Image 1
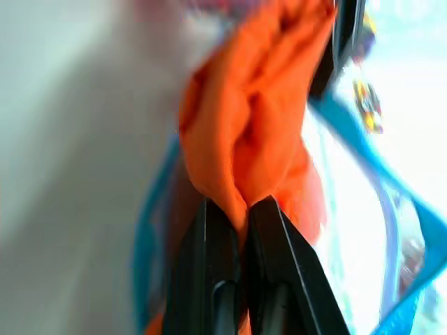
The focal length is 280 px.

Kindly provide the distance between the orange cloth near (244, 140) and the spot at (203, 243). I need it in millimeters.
30 millimeters
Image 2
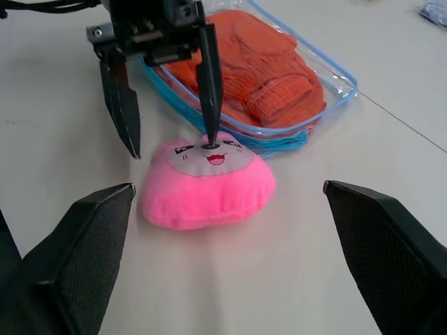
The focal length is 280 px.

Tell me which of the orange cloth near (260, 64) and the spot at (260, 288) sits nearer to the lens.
the spot at (260, 288)
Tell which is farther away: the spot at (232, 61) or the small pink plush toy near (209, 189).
the spot at (232, 61)
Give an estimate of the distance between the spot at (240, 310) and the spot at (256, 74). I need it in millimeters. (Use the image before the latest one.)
64 millimeters
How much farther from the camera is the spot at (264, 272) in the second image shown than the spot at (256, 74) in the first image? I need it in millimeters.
115 millimeters
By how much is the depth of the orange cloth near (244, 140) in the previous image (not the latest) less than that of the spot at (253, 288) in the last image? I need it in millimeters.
114 millimeters
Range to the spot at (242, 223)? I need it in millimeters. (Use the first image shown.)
68 millimeters
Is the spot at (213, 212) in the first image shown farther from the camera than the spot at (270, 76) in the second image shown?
no
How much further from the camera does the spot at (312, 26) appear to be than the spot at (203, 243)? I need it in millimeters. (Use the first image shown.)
33 millimeters
